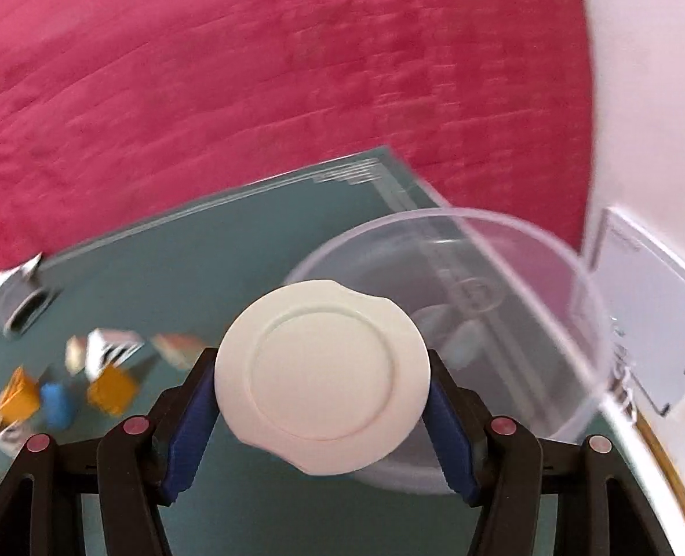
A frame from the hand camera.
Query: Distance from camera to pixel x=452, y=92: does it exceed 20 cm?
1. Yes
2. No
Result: 1
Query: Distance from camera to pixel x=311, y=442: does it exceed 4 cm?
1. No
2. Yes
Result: 2
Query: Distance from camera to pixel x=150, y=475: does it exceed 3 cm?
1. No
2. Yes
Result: 2
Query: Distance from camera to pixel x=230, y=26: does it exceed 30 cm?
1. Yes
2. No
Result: 1
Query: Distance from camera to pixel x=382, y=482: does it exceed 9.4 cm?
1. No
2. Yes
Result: 2
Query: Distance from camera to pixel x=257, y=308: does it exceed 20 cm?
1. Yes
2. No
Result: 2
